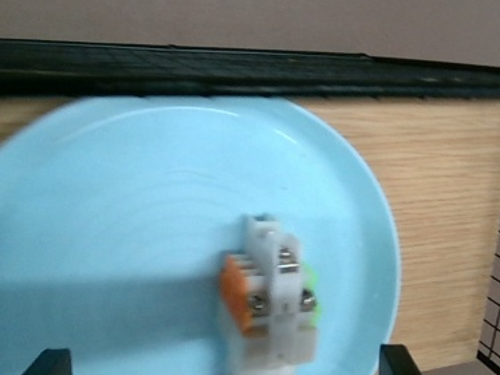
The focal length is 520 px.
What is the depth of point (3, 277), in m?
0.19
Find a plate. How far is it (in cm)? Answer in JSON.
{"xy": [85, 237], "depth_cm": 20.0}
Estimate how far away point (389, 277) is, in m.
0.25
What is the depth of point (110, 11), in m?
0.33
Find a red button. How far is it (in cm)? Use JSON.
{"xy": [268, 318], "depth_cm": 21.7}
